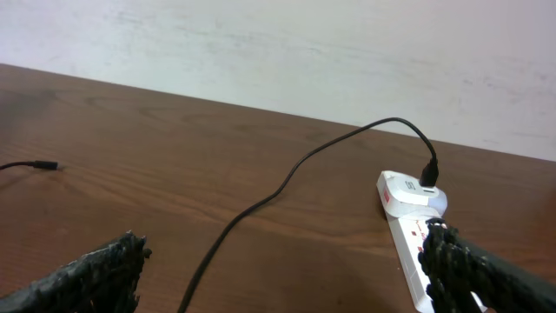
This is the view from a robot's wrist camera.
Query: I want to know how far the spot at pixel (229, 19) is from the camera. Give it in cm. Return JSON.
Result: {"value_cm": 53.9}
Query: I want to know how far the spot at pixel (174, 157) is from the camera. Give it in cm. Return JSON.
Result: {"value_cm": 43.0}
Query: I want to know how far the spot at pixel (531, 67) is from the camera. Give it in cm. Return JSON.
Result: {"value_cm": 51.6}
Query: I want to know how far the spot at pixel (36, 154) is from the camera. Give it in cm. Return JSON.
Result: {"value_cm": 40.0}
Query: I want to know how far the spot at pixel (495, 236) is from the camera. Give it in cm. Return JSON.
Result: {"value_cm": 35.4}
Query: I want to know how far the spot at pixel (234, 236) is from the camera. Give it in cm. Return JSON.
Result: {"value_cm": 31.1}
